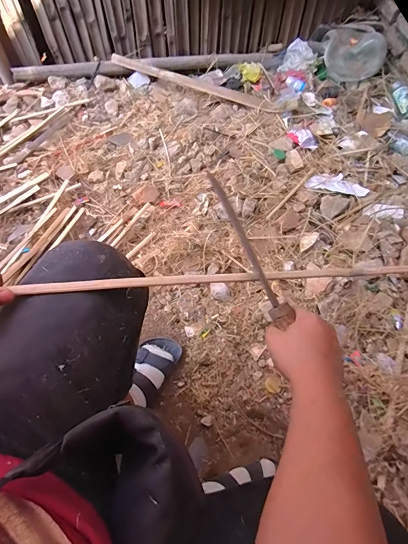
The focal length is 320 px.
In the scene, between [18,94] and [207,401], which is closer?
[207,401]

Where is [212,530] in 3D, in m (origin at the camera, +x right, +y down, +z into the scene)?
(0.009, 0.259, 0.318)

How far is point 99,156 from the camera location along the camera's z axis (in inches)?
42.58

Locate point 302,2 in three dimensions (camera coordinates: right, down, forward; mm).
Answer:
(376, -1029, 1217)

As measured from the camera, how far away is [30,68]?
45.35 inches

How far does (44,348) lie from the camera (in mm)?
382

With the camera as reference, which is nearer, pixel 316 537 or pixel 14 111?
pixel 316 537

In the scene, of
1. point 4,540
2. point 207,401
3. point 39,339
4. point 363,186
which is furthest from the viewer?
point 363,186

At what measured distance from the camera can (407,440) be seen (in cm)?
65.6

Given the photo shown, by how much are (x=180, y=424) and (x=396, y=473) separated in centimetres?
44.7

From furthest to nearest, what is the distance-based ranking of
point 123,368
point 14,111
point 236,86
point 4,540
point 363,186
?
1. point 236,86
2. point 14,111
3. point 363,186
4. point 123,368
5. point 4,540

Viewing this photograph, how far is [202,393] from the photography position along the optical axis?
753mm

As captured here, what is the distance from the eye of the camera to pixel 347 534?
0.765ft

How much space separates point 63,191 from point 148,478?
0.905 metres

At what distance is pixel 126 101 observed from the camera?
47.03 inches

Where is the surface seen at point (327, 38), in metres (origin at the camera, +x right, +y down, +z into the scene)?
(0.487, -0.919, 1.256)

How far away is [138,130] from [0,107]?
48.8 cm

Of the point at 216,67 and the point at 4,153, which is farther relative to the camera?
the point at 216,67

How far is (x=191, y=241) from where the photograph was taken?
0.880 m

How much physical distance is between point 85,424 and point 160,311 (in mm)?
531

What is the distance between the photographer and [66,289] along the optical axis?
405 mm

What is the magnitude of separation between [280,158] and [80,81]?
80.1cm

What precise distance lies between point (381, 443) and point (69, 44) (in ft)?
5.074
